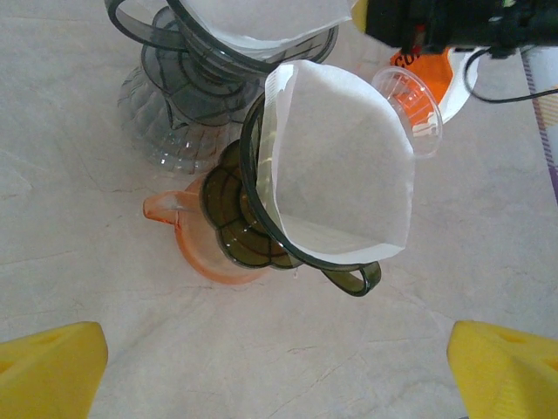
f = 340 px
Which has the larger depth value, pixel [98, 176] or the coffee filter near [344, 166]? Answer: I'd go with pixel [98, 176].
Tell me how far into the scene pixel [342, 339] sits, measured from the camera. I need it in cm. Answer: Pixel [342, 339] sits about 35.0 cm away.
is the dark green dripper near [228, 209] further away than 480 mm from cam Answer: no
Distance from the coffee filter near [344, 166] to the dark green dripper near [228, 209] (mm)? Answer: About 80 mm.
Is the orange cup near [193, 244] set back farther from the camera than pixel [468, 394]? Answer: yes
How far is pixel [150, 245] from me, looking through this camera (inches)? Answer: The camera is 11.2 in from pixel [150, 245].
